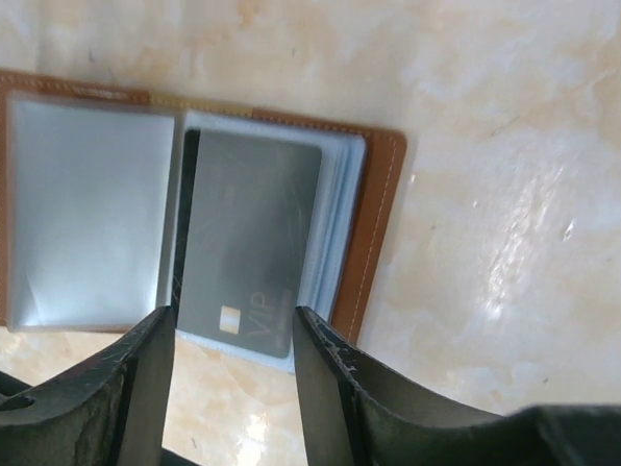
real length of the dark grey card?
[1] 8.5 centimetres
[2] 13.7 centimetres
[1] 8.5 centimetres

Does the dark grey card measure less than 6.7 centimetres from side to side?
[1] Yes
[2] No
[1] Yes

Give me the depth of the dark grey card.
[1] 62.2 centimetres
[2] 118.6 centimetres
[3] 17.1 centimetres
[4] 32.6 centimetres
[3] 17.1 centimetres

